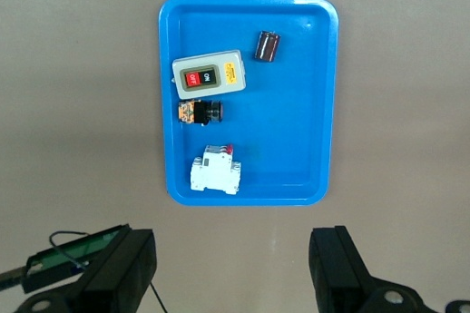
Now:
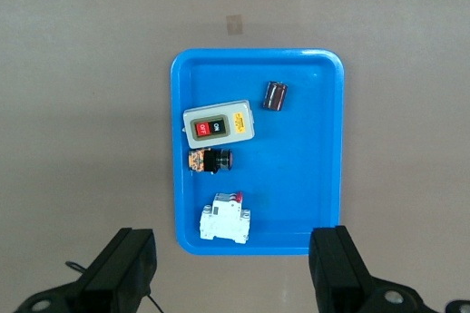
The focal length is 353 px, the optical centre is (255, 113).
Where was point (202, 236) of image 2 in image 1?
[193, 187]
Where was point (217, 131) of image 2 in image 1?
[207, 81]
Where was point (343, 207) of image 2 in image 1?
[333, 159]
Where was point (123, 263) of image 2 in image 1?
on the gripper
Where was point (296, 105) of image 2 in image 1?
[288, 57]
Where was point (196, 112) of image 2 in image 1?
[185, 62]
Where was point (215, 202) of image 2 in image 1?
[205, 154]
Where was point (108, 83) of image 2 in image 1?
[92, 31]
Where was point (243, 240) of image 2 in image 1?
[234, 191]
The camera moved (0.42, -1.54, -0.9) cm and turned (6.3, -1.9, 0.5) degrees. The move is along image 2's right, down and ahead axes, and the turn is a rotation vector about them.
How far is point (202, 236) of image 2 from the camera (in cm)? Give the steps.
Same point in image 1: (193, 187)
Lens distortion: small
With the camera's turn undone = (193, 187) rotated by (-6.3, 1.9, -0.5) degrees = (204, 229)
Shift in y = 229 - 236 = -7 px, too small to triangulate
Estimated depth ≈ 55.9 cm
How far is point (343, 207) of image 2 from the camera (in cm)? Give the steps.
Same point in image 1: (333, 159)
Lens distortion: small
With the camera's turn undone = (333, 159) rotated by (-6.3, 1.9, -0.5) degrees = (348, 199)
Shift in y = 199 - 207 = -8 px, too small to triangulate
Estimated depth ≈ 59.0 cm
